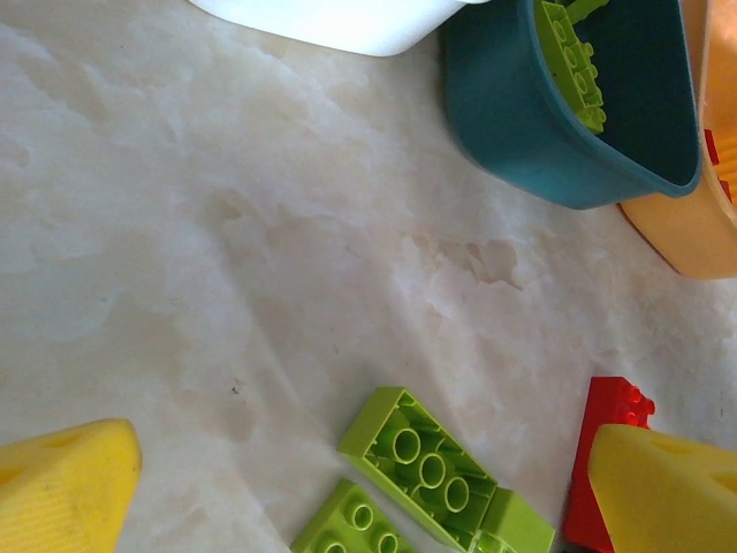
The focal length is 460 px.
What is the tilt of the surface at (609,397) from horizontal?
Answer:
about 83 deg
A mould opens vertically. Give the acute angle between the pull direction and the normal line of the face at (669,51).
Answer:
about 84 deg
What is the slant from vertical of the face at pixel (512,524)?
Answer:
about 88 deg
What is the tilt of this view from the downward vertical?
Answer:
about 35 deg
